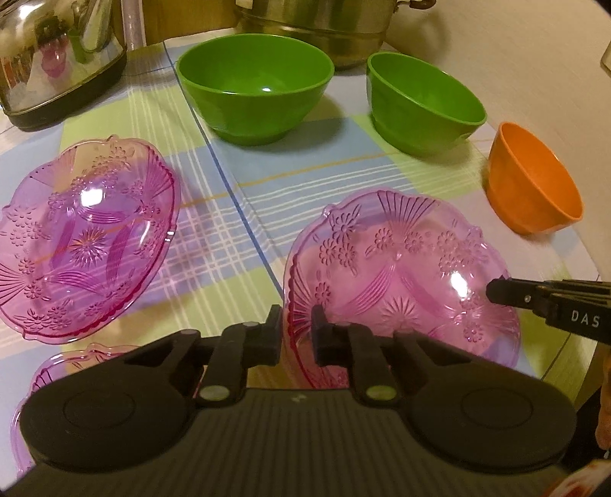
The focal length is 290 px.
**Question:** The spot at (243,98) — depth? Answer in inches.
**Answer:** 7.6

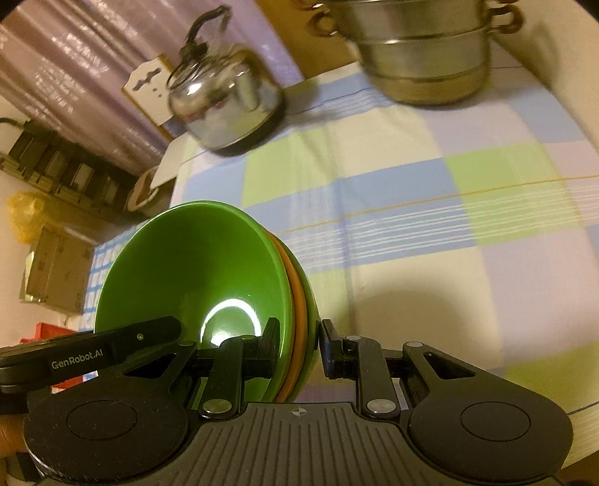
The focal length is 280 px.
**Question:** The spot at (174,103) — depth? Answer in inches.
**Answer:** 18.4

